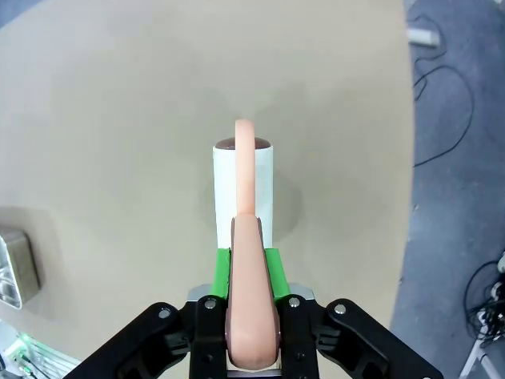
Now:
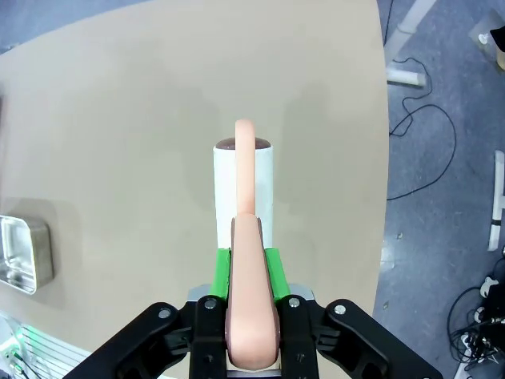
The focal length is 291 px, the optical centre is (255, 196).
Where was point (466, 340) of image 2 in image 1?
[482, 317]
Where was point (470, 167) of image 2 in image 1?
[488, 135]
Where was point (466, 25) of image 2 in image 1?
out of view
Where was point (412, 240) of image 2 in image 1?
[428, 212]
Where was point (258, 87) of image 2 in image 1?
[238, 59]
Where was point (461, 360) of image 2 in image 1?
[477, 338]
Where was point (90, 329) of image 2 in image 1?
[82, 340]
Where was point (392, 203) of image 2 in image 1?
hidden
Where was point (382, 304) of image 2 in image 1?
[398, 280]
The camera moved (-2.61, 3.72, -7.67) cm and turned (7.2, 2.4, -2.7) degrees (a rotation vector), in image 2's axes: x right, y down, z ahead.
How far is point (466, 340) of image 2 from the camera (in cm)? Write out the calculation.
Match in image 1: (482, 317)
Lens distortion: too large to triangulate
Depth by eye ≈ 103.3 cm
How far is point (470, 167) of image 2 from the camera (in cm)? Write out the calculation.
Match in image 1: (488, 135)
Lens distortion: too large to triangulate
Depth by eye ≈ 103.6 cm
